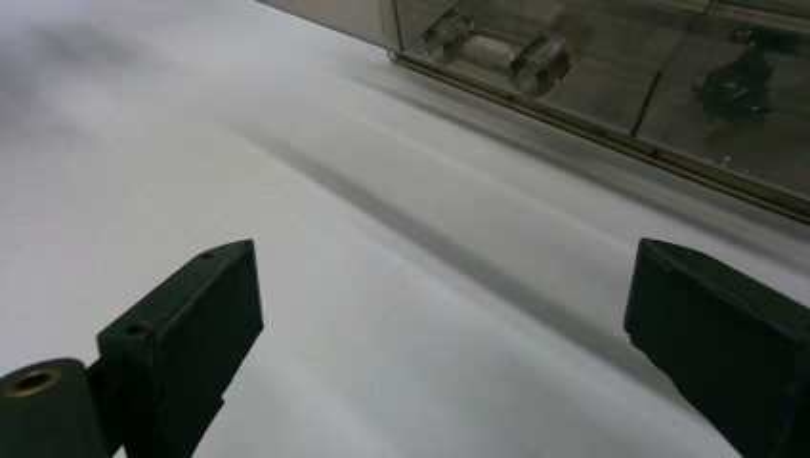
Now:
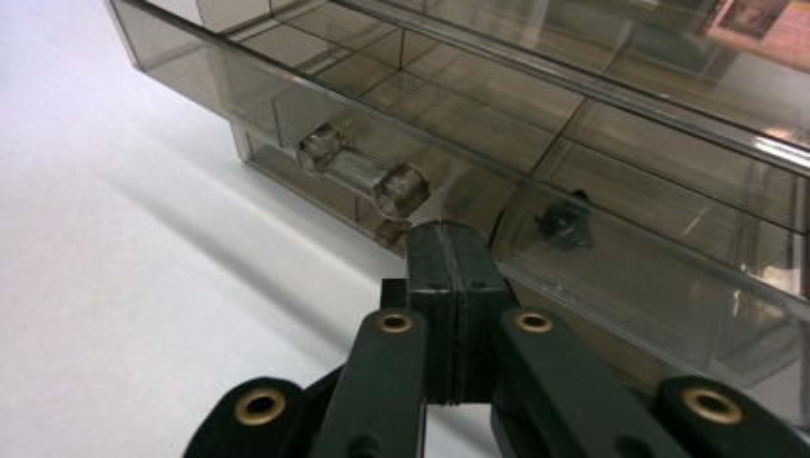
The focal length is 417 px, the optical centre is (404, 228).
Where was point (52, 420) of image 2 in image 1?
[279, 249]
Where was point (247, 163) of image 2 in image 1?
[395, 61]
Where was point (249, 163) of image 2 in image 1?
[397, 61]
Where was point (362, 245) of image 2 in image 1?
[515, 119]
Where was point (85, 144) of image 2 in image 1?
[252, 59]
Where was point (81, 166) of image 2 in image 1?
[254, 76]
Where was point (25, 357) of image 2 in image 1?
[248, 208]
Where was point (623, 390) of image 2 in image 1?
on the gripper
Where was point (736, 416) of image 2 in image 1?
on the gripper
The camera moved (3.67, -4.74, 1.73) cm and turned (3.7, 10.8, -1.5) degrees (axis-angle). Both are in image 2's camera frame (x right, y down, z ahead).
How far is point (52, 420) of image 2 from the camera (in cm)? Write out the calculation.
In image 1: (279, 249)
Lens distortion: small
Without the rotation = (279, 249) rotated by (-3.7, -10.8, 1.5) degrees = (185, 274)
Parallax in y = 274 - 420 = -146 px
Pixels from centre = 274 - 228 = 46 px
Depth = (focal length * move down - pixels from centre * move ahead) / parallax = (417 * (-4.74) - 46 * 1.73) / (-146) = (-1976.58 - 79.58) / (-146) = -2056.16 / (-146) = 14.1 cm
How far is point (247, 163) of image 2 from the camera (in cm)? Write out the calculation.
In image 1: (395, 61)
Lens distortion: small
Without the rotation = (395, 61) rotated by (-3.7, -10.8, 1.5) degrees = (320, 87)
Parallax in y = 87 - 163 = -76 px
Pixels from centre = 87 - 228 = -141 px
Depth = (focal length * move down - pixels from centre * move ahead) / parallax = (417 * (-4.74) - (-141) * 1.73) / (-76) = (-1976.58 - (-243.93)) / (-76) = -1732.65 / (-76) = 22.8 cm
